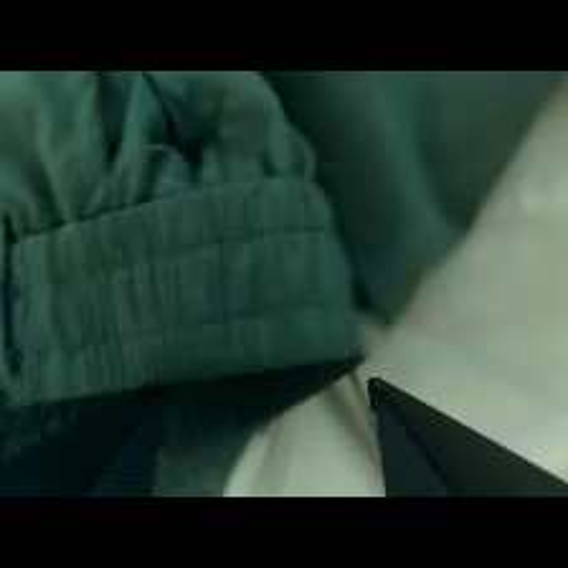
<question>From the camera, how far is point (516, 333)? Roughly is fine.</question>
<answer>253 millimeters</answer>
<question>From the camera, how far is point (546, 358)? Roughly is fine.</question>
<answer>247 millimeters</answer>
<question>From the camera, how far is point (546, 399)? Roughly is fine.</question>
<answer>247 millimeters</answer>
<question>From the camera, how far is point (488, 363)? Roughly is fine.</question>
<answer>256 millimeters</answer>
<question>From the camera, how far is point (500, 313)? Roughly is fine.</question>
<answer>255 millimeters</answer>
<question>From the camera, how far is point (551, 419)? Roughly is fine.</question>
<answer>245 millimeters</answer>
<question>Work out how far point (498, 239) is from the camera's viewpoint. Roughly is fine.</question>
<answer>253 millimeters</answer>
